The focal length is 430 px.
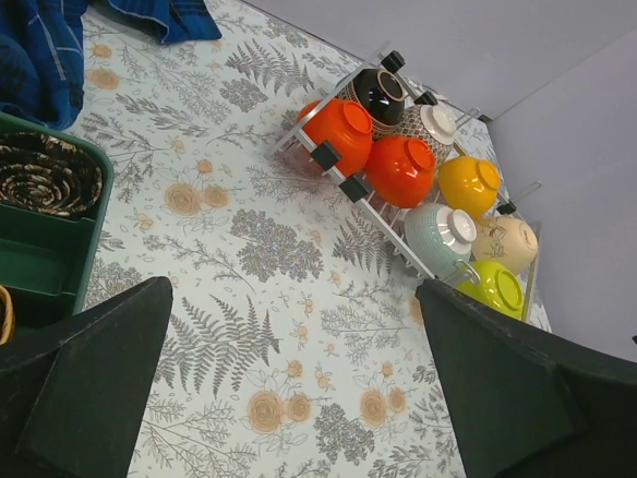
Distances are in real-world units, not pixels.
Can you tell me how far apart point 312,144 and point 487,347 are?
43.8 cm

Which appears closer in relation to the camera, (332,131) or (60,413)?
(60,413)

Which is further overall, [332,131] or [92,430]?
[332,131]

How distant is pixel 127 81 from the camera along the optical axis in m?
0.472

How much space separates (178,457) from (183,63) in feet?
1.470

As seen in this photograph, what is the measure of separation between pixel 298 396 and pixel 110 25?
0.476 metres

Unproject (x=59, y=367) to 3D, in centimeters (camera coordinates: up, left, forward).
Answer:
(-2.5, 5.0, 7.9)

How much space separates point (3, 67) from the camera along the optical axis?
0.313 meters

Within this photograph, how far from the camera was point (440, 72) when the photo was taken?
0.893m

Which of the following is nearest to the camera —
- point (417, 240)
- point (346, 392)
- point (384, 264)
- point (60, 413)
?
point (60, 413)

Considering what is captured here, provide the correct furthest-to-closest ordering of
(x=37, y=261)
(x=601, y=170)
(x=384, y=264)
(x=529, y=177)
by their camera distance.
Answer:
(x=529, y=177), (x=601, y=170), (x=384, y=264), (x=37, y=261)

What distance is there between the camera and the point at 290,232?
53.2cm

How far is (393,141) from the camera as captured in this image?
59.2cm

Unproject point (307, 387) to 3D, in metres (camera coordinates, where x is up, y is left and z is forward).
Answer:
(-0.161, 0.013, 0.464)

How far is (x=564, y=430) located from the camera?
0.072 m

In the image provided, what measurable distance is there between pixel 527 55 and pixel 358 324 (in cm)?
68.8

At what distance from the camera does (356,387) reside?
504 millimetres

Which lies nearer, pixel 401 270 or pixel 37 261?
pixel 37 261

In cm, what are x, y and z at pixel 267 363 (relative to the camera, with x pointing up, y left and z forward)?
(-13.1, 5.3, 44.7)

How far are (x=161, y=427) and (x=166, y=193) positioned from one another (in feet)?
0.755

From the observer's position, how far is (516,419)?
87 millimetres

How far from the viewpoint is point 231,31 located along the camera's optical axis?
0.610m

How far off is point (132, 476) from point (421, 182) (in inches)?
18.39
